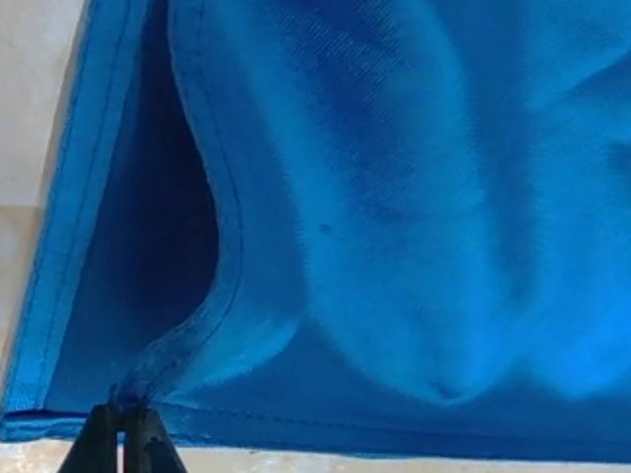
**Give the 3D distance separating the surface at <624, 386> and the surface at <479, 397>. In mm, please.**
47 millimetres

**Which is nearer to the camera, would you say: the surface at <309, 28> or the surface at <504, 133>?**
the surface at <309, 28>

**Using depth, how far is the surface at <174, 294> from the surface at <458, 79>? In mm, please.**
65 millimetres

